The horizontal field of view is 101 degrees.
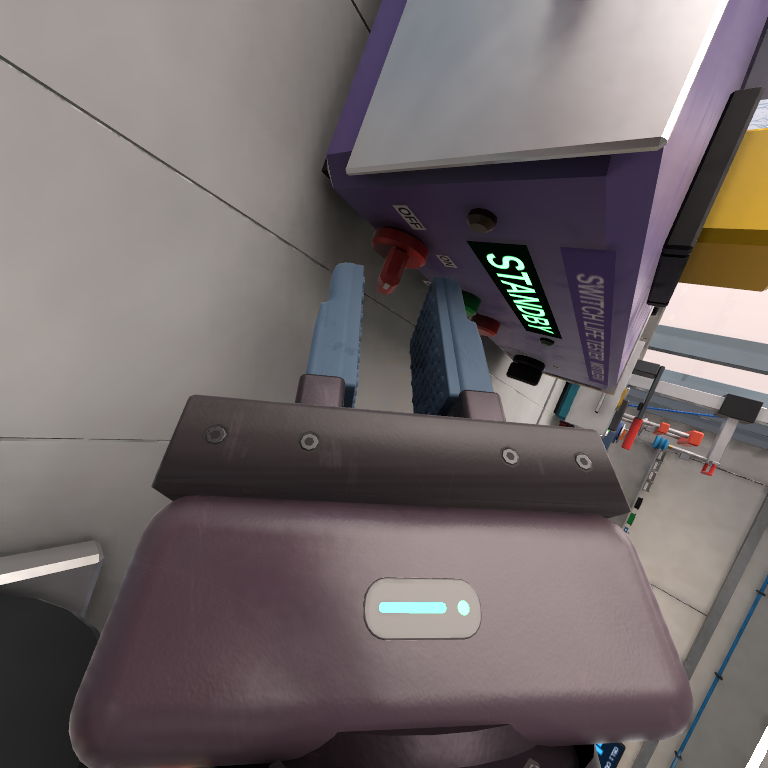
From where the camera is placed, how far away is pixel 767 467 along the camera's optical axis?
4081 mm

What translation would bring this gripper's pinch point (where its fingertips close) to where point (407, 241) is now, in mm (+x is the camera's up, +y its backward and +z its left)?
(32, -9, -8)

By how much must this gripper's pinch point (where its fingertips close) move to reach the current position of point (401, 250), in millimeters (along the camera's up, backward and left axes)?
(28, -10, -5)

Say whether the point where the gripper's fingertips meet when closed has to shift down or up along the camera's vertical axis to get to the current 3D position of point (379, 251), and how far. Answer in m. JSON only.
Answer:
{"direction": "up", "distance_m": 0.034}

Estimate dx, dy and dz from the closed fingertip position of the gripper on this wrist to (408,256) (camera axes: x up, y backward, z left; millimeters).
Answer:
(26, -12, -8)

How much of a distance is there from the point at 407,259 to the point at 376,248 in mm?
20

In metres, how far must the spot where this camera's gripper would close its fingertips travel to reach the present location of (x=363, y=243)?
0.062

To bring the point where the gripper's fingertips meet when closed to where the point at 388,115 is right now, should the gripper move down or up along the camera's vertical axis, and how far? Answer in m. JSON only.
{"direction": "up", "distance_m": 0.055}

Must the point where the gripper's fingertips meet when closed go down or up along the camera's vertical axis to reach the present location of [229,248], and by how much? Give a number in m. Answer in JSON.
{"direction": "up", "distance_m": 0.022}

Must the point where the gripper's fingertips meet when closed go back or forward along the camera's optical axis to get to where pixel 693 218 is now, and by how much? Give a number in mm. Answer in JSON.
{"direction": "forward", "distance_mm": 28}

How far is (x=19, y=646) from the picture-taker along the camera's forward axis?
0.265 ft

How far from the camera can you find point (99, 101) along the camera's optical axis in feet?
0.279

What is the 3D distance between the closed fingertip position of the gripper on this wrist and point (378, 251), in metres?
0.044

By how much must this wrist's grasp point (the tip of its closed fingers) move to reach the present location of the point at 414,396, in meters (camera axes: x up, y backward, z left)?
(-0.035, 0.003, -0.010)

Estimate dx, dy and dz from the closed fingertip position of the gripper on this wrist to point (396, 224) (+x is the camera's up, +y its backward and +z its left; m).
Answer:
(0.039, -0.009, -0.003)

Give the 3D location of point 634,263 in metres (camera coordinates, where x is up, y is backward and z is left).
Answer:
(0.042, -0.110, -0.088)

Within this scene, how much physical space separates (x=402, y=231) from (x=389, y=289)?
0.025 metres

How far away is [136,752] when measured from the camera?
3.8 centimetres

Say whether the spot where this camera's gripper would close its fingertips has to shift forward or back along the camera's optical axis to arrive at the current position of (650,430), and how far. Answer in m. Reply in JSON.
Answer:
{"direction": "forward", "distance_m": 1.791}
